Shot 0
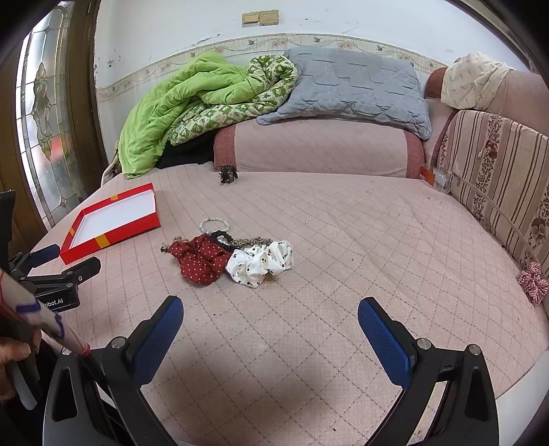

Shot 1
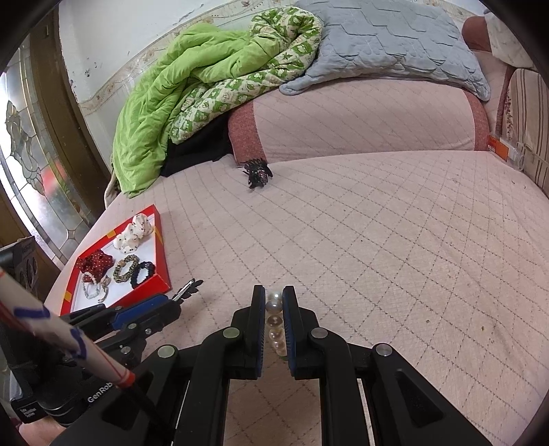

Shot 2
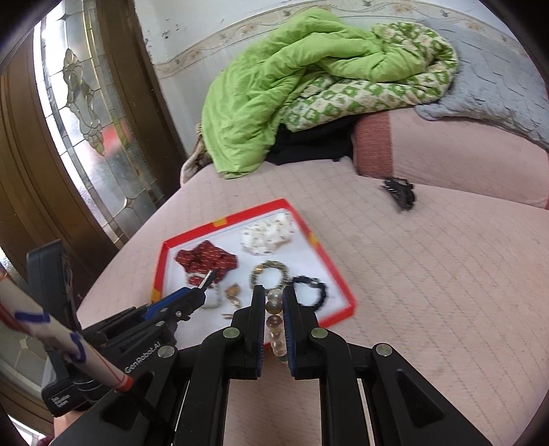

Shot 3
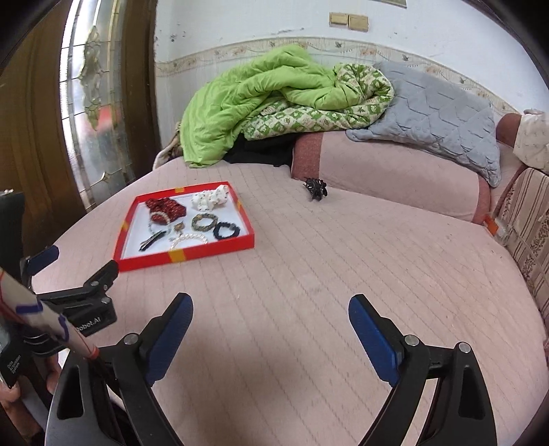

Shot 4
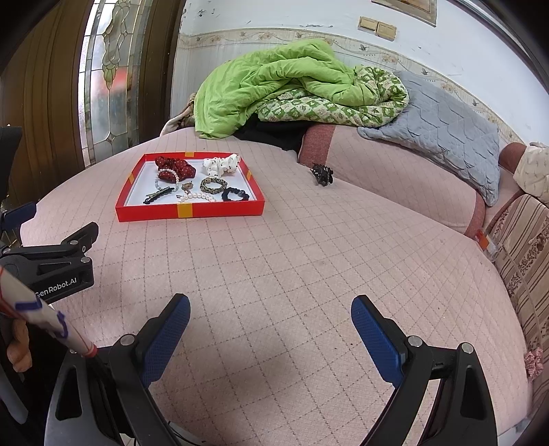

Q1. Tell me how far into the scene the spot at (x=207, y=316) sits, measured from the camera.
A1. 8.3 in

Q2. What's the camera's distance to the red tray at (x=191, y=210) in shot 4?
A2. 13.0 in

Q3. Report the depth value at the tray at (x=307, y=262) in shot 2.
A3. 12.2 in

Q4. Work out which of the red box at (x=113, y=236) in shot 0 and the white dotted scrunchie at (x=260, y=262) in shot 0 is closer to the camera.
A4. The white dotted scrunchie

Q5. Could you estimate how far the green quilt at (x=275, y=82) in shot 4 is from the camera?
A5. 25.4 in

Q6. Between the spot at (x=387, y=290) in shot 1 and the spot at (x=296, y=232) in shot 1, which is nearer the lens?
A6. The spot at (x=387, y=290) in shot 1

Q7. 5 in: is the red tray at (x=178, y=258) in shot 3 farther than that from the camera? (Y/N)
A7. Y

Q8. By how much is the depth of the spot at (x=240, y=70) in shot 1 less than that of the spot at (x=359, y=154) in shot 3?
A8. 7.1 in

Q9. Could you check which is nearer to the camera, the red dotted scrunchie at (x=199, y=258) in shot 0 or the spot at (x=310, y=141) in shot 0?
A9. The red dotted scrunchie at (x=199, y=258) in shot 0

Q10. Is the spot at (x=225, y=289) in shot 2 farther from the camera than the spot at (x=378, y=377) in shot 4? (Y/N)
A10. Y

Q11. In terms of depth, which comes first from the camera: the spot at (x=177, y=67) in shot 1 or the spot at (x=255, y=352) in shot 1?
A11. The spot at (x=255, y=352) in shot 1

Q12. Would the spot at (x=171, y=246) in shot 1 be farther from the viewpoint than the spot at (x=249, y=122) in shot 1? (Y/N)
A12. N

